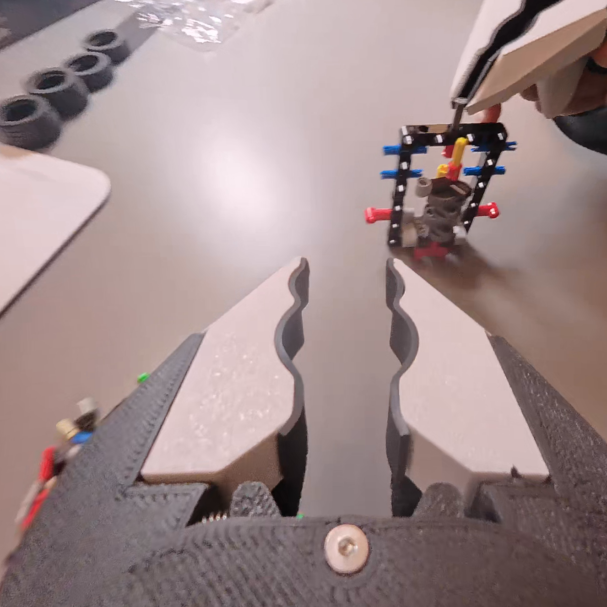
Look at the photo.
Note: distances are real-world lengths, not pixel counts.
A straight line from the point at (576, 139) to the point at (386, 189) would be 17.8 centimetres long.
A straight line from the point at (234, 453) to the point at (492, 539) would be 4.3 centimetres long.
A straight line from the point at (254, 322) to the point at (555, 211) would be 26.8 centimetres long.
